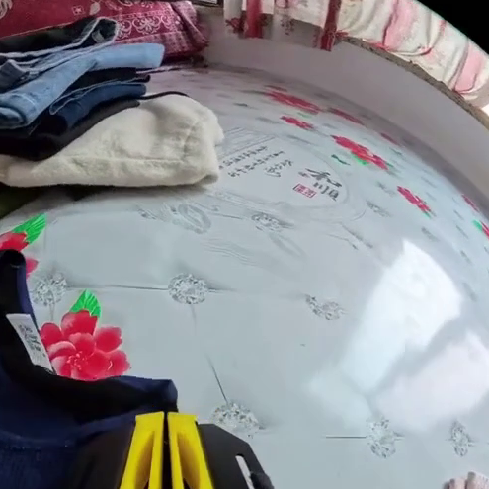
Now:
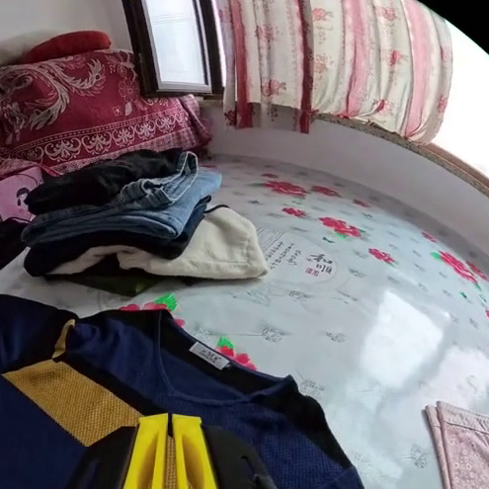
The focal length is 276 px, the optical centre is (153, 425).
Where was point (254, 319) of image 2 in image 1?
[164, 258]
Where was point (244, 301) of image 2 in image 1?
[160, 224]
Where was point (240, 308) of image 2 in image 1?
[145, 236]
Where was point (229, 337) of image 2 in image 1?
[101, 292]
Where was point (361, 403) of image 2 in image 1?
[337, 466]
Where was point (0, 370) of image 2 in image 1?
out of view
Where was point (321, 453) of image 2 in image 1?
out of view
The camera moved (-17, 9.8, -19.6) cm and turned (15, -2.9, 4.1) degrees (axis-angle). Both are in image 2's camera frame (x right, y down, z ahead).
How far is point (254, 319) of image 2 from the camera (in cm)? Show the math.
Match in image 1: (164, 258)
Lens distortion: too large to triangulate
Depth ≈ 46.2 cm
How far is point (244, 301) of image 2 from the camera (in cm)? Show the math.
Match in image 1: (160, 224)
Lens distortion: too large to triangulate
Depth ≈ 49.0 cm
